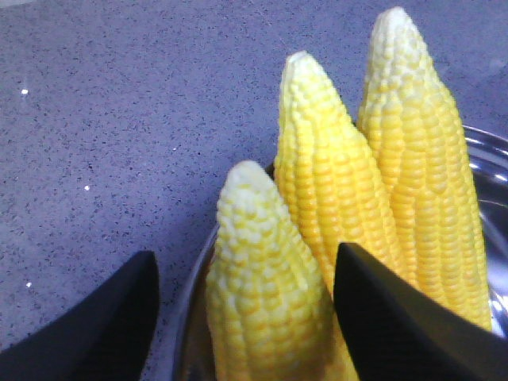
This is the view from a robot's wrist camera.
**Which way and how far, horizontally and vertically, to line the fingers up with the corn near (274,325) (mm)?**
right by 8 mm and down by 8 mm

